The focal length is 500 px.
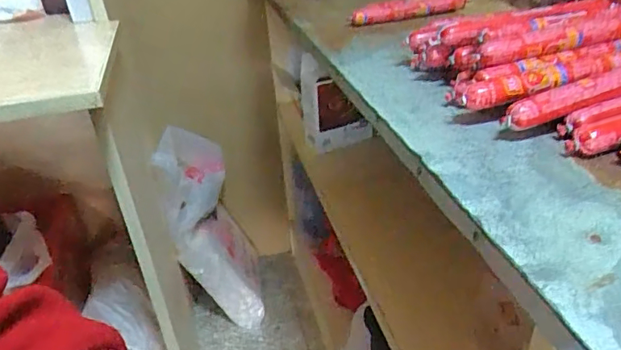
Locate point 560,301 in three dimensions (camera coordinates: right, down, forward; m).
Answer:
(0.111, 0.056, 0.220)

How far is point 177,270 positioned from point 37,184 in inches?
15.62

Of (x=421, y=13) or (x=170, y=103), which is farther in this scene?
(x=170, y=103)

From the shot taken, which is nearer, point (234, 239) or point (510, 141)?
point (510, 141)

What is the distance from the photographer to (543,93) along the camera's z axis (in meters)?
0.35

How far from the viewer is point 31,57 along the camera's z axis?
786 mm

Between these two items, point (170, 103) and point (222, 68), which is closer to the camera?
point (222, 68)

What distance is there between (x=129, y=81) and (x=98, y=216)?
392 mm

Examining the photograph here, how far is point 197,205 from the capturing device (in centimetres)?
113.7

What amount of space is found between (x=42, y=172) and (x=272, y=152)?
56.9 cm

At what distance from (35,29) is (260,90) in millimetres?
518

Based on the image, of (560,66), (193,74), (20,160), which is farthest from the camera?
(193,74)

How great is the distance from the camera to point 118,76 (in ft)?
4.50

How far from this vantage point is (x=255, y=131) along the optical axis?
1.35 m

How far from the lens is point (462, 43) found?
42.1 cm

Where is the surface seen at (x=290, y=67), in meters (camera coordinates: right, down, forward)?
(-0.041, -0.223, 1.031)

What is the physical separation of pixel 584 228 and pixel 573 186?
4.2cm

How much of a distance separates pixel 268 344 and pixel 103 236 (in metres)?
0.50

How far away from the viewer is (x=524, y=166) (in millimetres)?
320

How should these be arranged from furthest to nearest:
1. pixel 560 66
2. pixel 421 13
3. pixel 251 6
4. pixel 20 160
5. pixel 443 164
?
1. pixel 20 160
2. pixel 251 6
3. pixel 421 13
4. pixel 560 66
5. pixel 443 164

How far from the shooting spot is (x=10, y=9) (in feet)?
2.57

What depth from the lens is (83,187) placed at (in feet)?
3.91

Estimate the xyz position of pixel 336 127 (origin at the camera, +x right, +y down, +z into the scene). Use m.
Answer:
(0.055, -0.098, 1.036)
